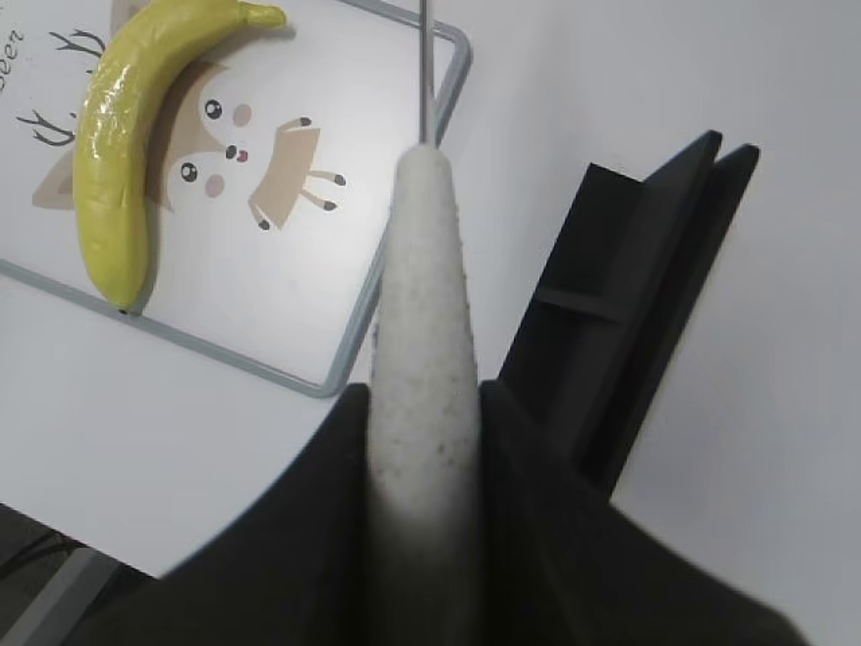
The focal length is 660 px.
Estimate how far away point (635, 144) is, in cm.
36.4
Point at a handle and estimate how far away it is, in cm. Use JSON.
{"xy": [423, 308], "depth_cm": 10.7}
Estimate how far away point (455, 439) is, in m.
0.098
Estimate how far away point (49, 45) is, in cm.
38.4
